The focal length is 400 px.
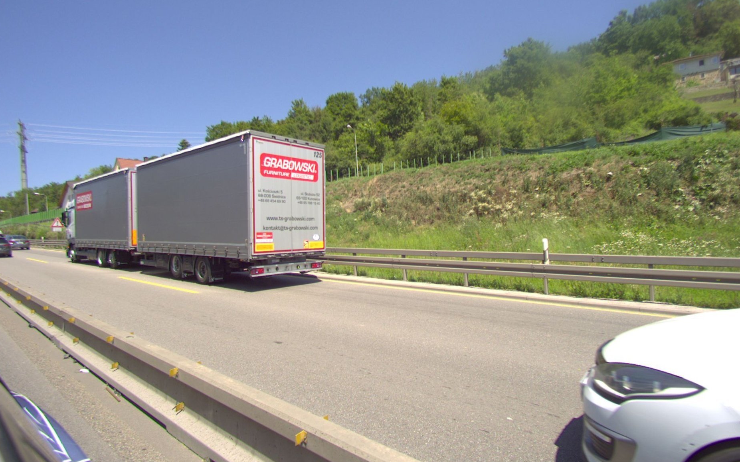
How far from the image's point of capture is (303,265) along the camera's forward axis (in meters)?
9.83

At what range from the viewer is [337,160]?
1053 centimetres

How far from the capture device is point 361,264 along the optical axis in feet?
40.6

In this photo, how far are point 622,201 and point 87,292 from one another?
21.5m

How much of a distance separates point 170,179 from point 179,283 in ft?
10.9

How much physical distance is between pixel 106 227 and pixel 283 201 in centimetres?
1238

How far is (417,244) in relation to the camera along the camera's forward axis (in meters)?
20.9

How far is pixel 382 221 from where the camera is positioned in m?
25.8

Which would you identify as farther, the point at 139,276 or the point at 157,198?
the point at 139,276

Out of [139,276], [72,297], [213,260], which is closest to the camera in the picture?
[72,297]

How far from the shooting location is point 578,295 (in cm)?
877

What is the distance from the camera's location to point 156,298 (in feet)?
31.3

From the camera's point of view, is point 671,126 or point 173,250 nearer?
point 173,250

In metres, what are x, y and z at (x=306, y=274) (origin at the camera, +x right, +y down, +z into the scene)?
(-1.58, 1.05, 9.89)

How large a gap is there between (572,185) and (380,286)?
15.8m

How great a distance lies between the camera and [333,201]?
10371 millimetres

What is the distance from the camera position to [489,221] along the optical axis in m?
21.6

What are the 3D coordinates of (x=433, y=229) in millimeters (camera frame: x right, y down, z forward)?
(3569, -76, 22381)

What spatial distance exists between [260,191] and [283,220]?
3.39ft

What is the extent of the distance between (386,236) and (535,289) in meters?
15.2

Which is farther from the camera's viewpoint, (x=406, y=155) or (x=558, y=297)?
(x=406, y=155)

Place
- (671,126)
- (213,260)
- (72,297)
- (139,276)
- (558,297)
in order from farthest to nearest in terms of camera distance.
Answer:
1. (671,126)
2. (139,276)
3. (213,260)
4. (72,297)
5. (558,297)

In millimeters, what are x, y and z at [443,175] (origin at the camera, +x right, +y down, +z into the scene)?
(5178, -3815, 28279)
